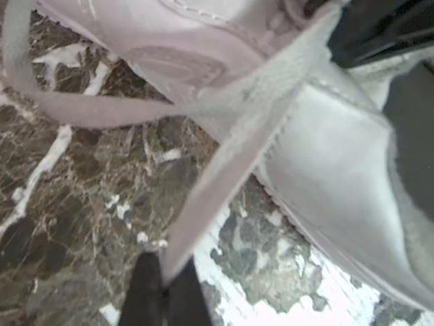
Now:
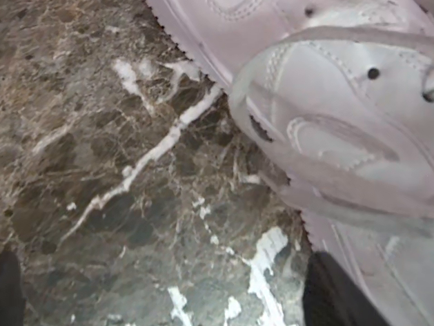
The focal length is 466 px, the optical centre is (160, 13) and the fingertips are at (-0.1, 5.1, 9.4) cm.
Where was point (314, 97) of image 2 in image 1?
[128, 29]
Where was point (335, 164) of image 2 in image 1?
[181, 99]
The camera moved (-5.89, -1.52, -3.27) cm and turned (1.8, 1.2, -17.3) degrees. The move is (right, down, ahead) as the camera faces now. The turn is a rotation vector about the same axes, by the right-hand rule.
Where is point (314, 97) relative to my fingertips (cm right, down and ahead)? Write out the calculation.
Same point in image 1: (128, 29)
Lens distortion: small
With the camera's turn undone = (128, 29) rotated by (-1.8, -1.2, 17.3) degrees = (113, 32)
Shift in x = 113 - 314 = -201 px
Pixels from centre = 113 - 160 = -47 px
Depth = (focal length · move right - pixels from centre · move ahead) / shift = (466 · (-5.89) - (-47) · (-3.27)) / (-201) = (-2744.74 - 153.69) / (-201) = -2898.43 / (-201) = 14.4 cm
Right of the camera ≈ 4.8 cm
Down from the camera ≈ 2.4 cm
From the fingertips = (right, down, depth) - fingertips = (4.8, 2.4, 14.4) - (-0.1, 5.1, 9.4) = (4.9, -2.7, 5.0) cm
Between the fingers? no
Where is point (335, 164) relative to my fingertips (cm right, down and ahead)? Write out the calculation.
Same point in image 1: (181, 99)
Lens distortion: small
With the camera's turn undone = (181, 99) rotated by (-1.8, -1.2, 17.3) degrees = (143, 115)
Shift in x = 143 - 335 = -192 px
Pixels from centre = 143 - 160 = -17 px
Depth = (focal length · move right - pixels from centre · move ahead) / shift = (466 · (-5.89) - (-17) · (-3.27)) / (-192) = (-2744.74 - 55.59) / (-192) = -2800.33 / (-192) = 14.6 cm
Right of the camera ≈ 5.5 cm
Down from the camera ≈ 4.4 cm
From the fingertips = (right, down, depth) - fingertips = (5.5, 4.4, 14.6) - (-0.1, 5.1, 9.4) = (5.6, -0.7, 5.2) cm
Between the fingers? no
